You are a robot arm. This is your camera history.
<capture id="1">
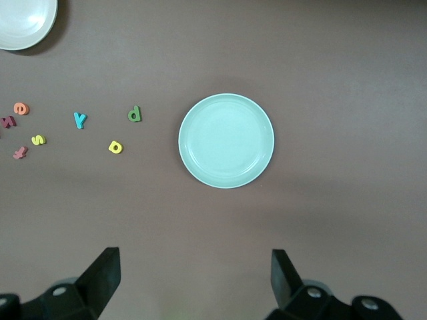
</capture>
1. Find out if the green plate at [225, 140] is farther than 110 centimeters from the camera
No
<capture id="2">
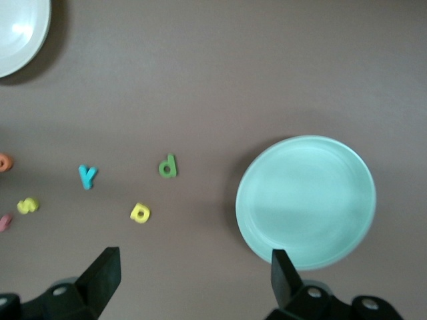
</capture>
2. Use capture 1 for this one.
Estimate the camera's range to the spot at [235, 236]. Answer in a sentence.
It's about 60.8 centimeters away.
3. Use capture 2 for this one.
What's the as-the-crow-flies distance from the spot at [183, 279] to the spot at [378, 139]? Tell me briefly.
About 36.8 centimeters.
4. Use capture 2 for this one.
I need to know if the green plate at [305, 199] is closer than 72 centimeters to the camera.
Yes
